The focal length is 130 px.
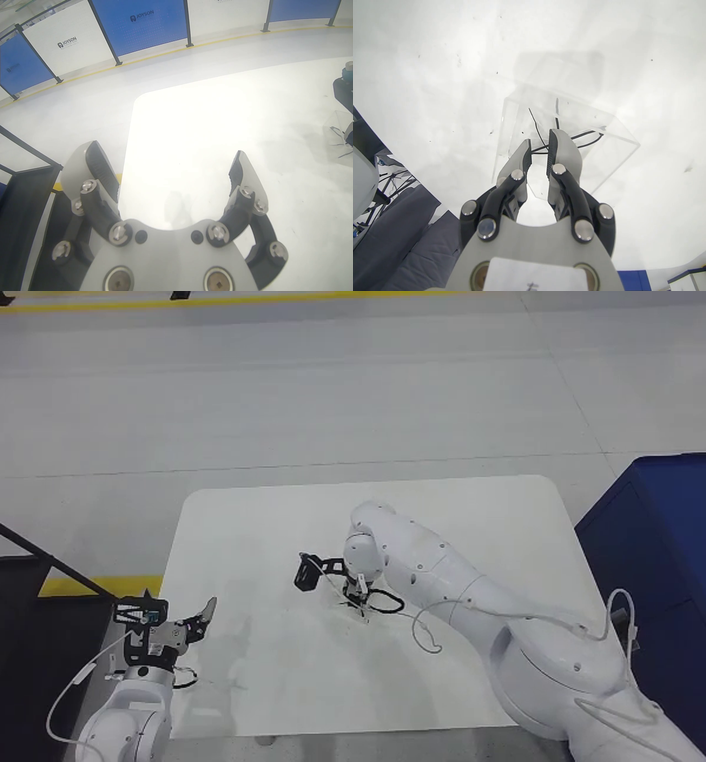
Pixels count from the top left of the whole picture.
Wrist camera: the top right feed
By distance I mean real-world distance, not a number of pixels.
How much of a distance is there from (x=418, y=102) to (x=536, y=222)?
0.265m

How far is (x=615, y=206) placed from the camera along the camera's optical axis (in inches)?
7.39

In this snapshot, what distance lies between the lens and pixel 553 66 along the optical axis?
0.336 feet

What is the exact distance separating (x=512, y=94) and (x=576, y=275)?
0.396ft

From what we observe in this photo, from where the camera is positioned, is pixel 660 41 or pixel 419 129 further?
pixel 419 129

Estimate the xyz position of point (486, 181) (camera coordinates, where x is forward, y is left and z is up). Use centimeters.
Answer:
(20.0, 7.0, -6.5)

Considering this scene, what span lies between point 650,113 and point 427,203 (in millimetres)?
938

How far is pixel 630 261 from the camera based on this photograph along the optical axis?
0.309 meters

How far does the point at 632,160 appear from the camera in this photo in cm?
14.0

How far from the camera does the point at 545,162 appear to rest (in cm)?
15.9

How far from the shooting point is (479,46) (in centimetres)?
10.1

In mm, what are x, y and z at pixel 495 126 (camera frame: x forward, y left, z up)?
(141, 41, 14)

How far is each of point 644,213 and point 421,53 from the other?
0.336 metres

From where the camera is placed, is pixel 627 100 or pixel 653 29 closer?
pixel 653 29

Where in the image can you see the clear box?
[600, 159]

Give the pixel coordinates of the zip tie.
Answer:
(556, 120)

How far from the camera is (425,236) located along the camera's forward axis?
56.5cm

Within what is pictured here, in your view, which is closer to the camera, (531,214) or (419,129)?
(419,129)

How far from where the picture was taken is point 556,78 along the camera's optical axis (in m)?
0.107
